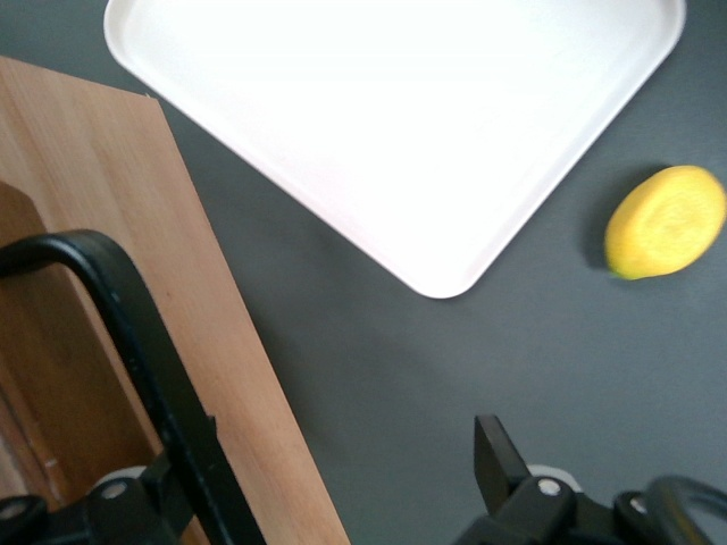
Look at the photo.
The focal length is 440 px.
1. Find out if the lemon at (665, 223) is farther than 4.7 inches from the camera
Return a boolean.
True
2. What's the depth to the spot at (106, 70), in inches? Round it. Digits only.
15
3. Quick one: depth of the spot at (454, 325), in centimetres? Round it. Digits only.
37
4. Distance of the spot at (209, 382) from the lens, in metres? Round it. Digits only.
0.18
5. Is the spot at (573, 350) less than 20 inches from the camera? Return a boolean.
True
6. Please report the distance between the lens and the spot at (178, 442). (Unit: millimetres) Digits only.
109
